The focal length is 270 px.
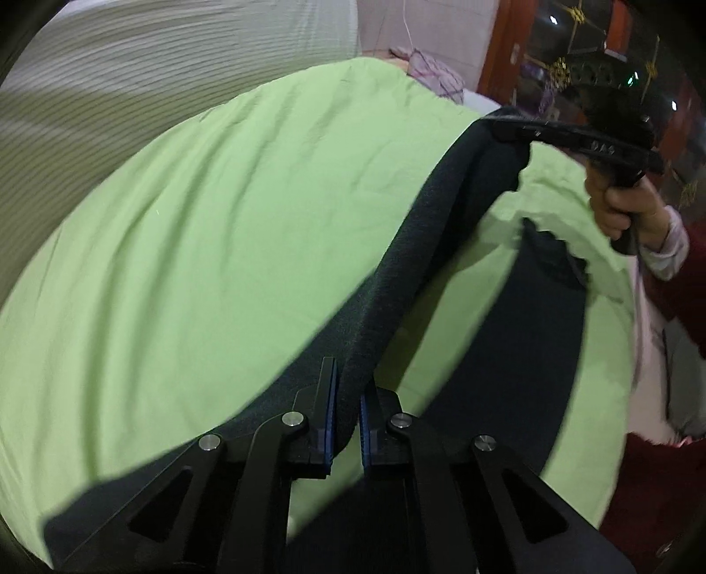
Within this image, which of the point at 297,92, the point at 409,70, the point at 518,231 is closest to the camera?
the point at 518,231

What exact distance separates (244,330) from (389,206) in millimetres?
194

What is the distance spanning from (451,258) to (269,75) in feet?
1.713

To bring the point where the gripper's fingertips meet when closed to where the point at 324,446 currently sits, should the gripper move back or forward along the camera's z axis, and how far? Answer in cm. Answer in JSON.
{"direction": "back", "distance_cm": 6.3}

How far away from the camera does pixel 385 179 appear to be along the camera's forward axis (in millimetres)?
301

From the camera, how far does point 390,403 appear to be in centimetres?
8.7

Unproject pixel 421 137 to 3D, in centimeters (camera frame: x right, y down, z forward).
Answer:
(11.3, -25.1, 36.7)

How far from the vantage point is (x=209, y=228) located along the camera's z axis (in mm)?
231

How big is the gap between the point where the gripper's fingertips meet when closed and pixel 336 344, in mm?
72

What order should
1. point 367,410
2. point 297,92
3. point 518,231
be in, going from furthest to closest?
1. point 297,92
2. point 518,231
3. point 367,410

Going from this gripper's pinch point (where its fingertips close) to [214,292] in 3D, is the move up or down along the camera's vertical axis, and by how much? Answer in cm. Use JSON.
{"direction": "up", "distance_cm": 3.8}

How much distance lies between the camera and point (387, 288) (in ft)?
0.406

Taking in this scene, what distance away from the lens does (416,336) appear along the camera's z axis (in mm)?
219

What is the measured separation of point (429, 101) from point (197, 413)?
66.2 centimetres

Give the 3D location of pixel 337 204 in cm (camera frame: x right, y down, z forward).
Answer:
(-1.3, -9.5, 27.1)

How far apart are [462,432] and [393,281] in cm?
13.6

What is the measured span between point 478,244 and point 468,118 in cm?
39.2

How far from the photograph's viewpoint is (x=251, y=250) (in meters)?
0.233

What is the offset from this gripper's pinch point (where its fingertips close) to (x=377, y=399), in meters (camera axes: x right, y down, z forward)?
(0.010, 0.002, -0.040)

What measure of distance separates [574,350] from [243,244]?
0.341 metres

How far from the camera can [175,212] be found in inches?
8.86

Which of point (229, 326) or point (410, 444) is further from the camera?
point (229, 326)

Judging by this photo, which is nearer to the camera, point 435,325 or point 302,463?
point 302,463

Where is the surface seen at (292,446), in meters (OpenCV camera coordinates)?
(-0.016, 0.042, 0.067)

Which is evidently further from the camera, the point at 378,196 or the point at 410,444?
the point at 378,196

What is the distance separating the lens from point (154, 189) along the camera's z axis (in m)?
0.240

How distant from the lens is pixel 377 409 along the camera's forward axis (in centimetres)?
8.4
